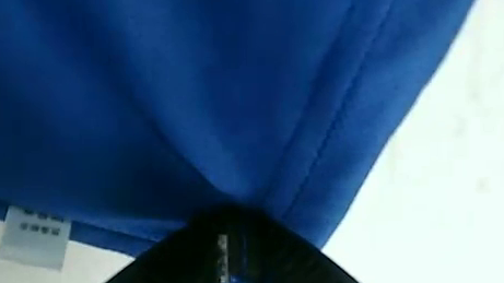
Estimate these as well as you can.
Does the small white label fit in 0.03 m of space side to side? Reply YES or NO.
YES
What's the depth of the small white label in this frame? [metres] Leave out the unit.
0.131
